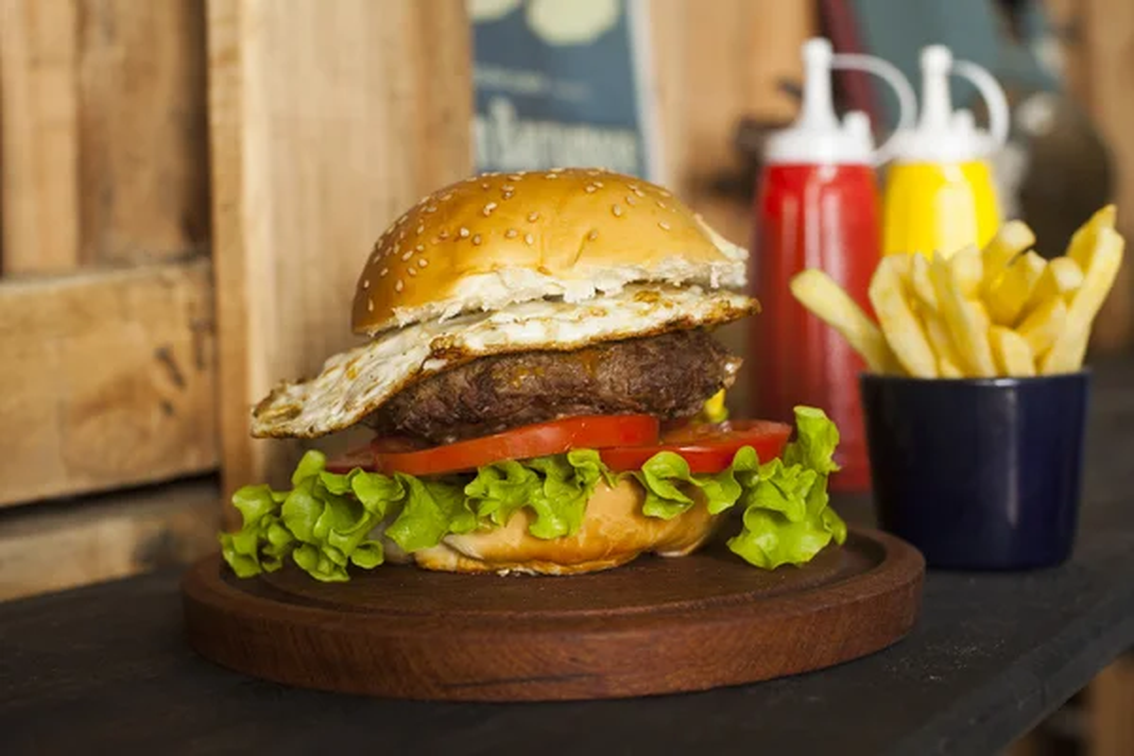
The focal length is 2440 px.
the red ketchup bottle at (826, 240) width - 47 millimeters
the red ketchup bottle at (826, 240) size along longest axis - 167 millimeters
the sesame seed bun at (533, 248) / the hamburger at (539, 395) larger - the hamburger
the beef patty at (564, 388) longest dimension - 107 millimeters
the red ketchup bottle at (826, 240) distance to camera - 910 millimeters
